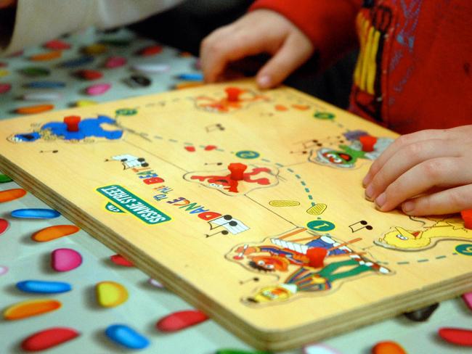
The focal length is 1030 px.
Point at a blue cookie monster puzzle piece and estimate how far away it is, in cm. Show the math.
Pixel: (79, 135)
Endpoints: (14, 136), (122, 130)
Span in pixels = √((122 - 14)² + (136 - 130)²) = 108 px
Actual span ≈ 7.5 cm
Depth = focal length · actual span / span in pixels = 1030 · 7.5 / 108 = 71.5 cm
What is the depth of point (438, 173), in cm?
62.2
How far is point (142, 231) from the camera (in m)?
0.58
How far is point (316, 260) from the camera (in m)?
0.56
